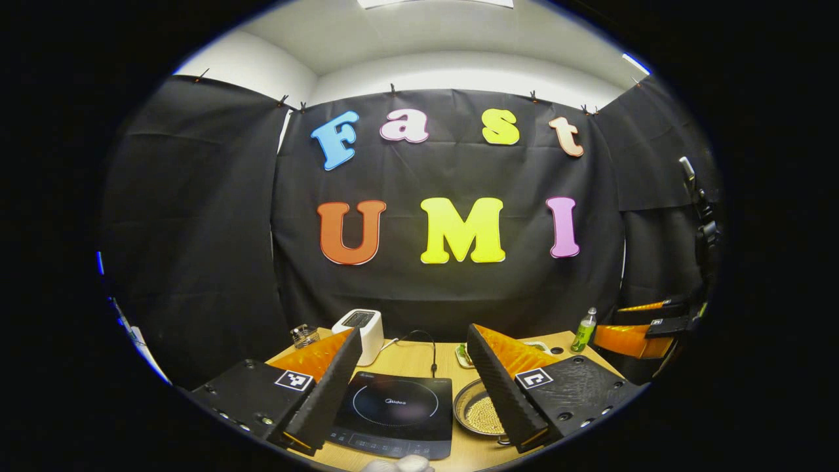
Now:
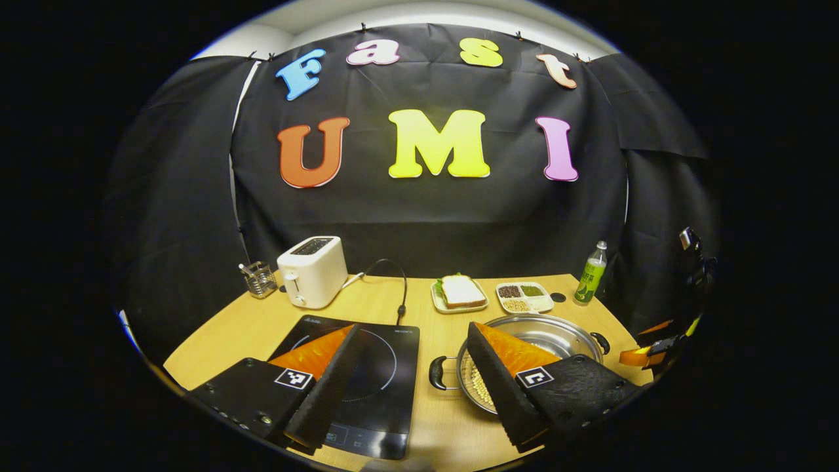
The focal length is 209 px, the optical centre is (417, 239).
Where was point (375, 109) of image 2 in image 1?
[408, 194]
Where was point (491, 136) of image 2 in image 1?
[507, 222]
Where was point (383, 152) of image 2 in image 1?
[415, 238]
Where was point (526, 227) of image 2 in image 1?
[534, 299]
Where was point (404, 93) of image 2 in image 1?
[433, 178]
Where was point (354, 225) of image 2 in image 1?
[389, 301]
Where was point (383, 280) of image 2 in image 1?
[414, 344]
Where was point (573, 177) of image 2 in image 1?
[574, 252]
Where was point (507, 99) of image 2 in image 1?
[521, 182]
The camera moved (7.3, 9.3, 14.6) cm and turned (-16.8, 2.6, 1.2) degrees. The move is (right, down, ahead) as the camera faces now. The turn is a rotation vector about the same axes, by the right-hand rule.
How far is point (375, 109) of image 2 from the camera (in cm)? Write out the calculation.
In image 1: (408, 194)
Lens distortion: too large to triangulate
Depth ~ 60.8 cm
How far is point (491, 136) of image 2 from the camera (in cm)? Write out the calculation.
In image 1: (507, 222)
Lens distortion: too large to triangulate
Depth ~ 62.3 cm
